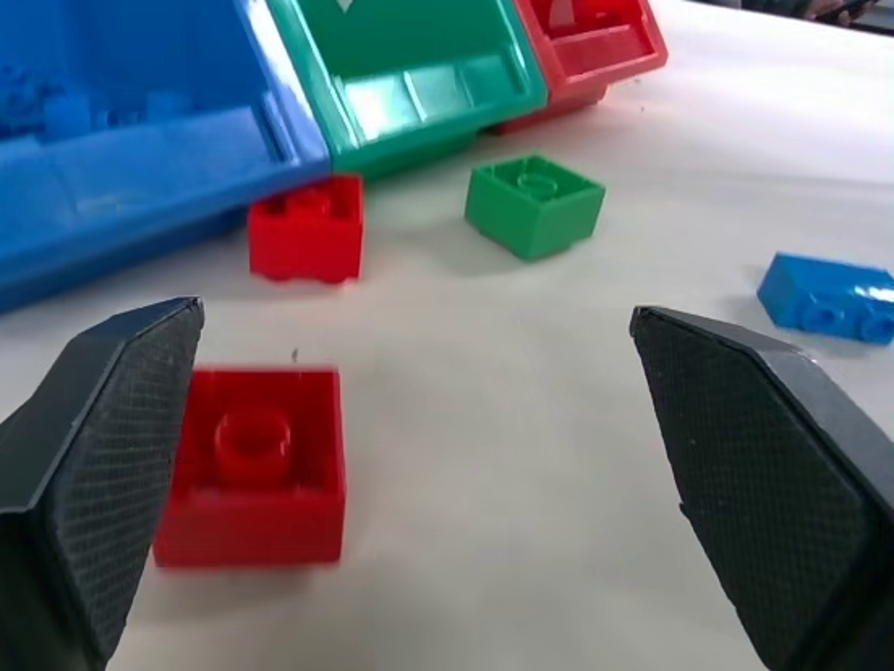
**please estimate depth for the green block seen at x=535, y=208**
20.5 cm

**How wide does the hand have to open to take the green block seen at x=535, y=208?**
4.6 cm

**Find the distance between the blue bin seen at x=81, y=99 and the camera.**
22.5 cm

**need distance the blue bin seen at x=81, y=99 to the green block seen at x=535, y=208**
16.2 cm

